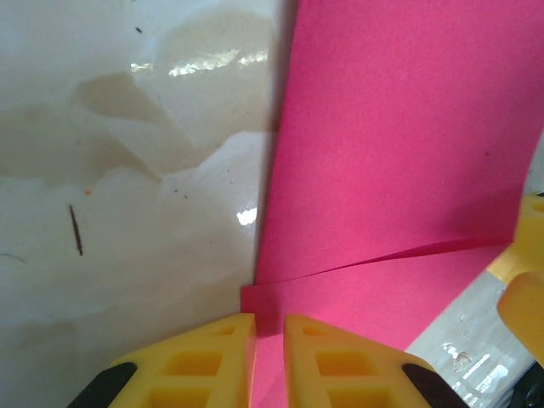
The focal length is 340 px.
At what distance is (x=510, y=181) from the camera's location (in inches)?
5.27

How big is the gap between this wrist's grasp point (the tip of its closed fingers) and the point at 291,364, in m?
0.023

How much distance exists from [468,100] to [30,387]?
0.446ft

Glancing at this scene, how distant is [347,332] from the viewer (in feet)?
0.253

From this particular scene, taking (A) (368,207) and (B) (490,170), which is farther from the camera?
(B) (490,170)

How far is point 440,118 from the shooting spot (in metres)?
0.100

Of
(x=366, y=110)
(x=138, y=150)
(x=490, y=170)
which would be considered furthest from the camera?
(x=490, y=170)

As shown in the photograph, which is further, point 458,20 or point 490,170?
point 490,170

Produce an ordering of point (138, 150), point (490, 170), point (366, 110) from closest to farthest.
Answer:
point (138, 150) < point (366, 110) < point (490, 170)

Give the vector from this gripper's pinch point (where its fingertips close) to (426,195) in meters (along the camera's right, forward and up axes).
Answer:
(0.051, 0.015, 0.038)

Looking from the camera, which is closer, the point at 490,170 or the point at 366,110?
the point at 366,110

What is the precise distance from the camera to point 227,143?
0.232 ft

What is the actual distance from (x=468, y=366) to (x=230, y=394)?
21.6 centimetres

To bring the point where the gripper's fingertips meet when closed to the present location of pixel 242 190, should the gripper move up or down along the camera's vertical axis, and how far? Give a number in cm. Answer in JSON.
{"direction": "up", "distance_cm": 3.8}

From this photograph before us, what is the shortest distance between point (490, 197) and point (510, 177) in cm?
2.0

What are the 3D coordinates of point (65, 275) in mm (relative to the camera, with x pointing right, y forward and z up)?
(-38, 63, -13)

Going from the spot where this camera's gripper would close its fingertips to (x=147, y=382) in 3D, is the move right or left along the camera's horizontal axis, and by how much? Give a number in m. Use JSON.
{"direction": "left", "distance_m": 0.021}

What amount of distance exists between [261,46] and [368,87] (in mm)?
30

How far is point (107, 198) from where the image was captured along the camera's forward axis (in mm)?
62

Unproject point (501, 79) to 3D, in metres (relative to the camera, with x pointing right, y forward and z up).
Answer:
(0.078, 0.109, 0.042)

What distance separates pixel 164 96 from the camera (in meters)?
0.061

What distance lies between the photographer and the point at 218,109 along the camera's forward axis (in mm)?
67

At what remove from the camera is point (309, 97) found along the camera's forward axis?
75mm

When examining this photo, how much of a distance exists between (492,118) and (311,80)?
0.080 metres

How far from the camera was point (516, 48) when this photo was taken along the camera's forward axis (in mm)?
107

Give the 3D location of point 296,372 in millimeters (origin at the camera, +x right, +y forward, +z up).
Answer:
(6, 62, -31)
